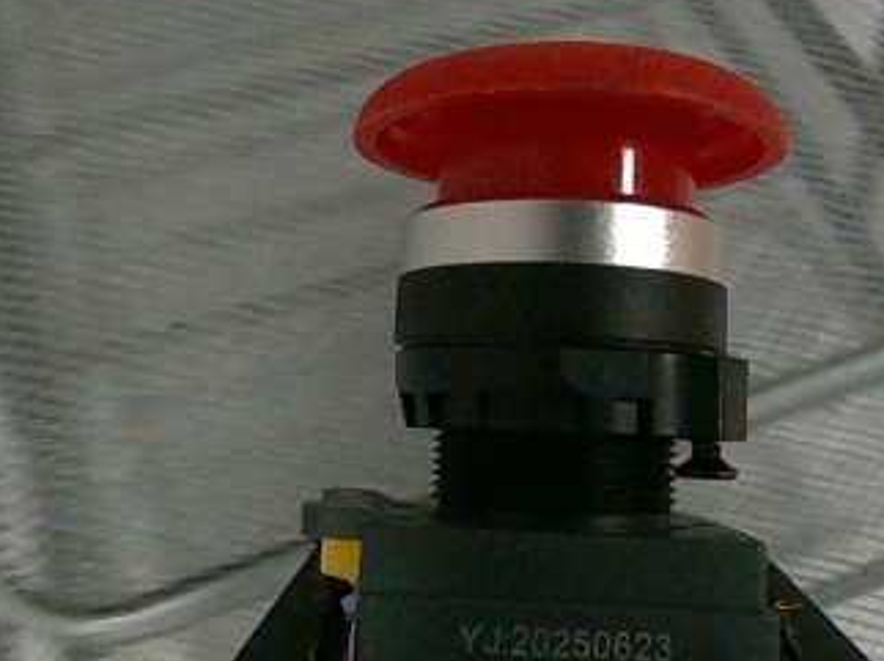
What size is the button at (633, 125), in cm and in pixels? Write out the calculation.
Physical size ≈ 3.5 cm
Edge pixels: (358, 119), (786, 129)
Size in pixels = sqrt((786 - 358)^2 + (129 - 119)^2) = 428 px
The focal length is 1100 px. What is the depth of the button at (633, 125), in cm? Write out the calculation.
Distance from the camera = focal length * physical size / size in pixels = 1100 * 3.5 / 428 = 9.0 cm
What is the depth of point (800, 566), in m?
0.280
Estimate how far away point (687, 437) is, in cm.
8.5
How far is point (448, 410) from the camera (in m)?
0.085
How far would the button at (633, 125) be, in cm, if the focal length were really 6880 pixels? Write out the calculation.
Distance from the camera = focal length * physical size / size in pixels = 6880 * 3.5 / 428 = 56.3 cm
